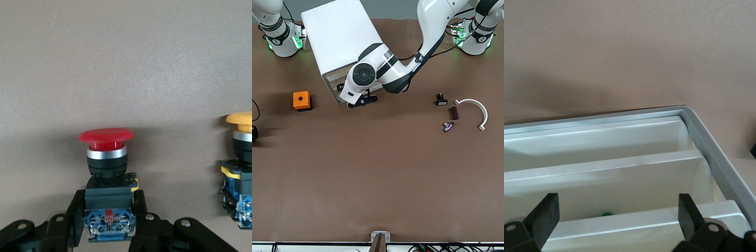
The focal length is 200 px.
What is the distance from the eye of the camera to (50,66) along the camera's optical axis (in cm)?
16.3

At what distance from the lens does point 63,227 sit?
107mm

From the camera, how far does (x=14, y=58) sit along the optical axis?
164 millimetres

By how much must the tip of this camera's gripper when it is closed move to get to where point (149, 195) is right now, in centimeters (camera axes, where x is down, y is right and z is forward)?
(-0.3, 3.2, 0.3)

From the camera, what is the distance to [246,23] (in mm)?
153

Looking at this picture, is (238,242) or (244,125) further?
(238,242)

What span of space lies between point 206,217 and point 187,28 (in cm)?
15.1

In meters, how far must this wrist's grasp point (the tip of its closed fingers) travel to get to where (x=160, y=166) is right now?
0.05

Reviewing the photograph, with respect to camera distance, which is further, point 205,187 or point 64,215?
point 205,187

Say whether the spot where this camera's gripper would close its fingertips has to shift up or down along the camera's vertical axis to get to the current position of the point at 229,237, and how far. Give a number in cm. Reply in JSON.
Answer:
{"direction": "down", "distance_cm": 3.1}

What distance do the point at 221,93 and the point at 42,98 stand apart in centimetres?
14.3

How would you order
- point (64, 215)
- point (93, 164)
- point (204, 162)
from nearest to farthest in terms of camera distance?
point (64, 215) < point (93, 164) < point (204, 162)

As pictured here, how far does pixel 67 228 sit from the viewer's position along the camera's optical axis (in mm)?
106

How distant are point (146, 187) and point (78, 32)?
0.14m

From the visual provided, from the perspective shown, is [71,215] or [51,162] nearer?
[71,215]

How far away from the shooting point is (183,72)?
0.16 meters

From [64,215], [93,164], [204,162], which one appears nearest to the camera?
[64,215]

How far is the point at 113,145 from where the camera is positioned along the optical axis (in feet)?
0.47

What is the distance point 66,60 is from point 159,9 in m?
0.08

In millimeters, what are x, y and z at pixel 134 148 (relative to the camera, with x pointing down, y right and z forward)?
(18, 7, 164)

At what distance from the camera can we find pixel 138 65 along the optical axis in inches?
6.27

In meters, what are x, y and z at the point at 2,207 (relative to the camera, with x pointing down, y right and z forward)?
(0.072, -0.108, 0.174)

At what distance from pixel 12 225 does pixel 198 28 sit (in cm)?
17.9

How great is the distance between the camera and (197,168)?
6.40 inches

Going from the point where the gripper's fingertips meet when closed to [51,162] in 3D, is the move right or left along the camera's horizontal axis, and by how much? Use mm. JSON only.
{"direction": "left", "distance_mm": 49}

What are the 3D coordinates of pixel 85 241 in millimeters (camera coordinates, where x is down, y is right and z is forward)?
(100, -35, 172)

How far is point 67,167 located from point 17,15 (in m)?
0.13
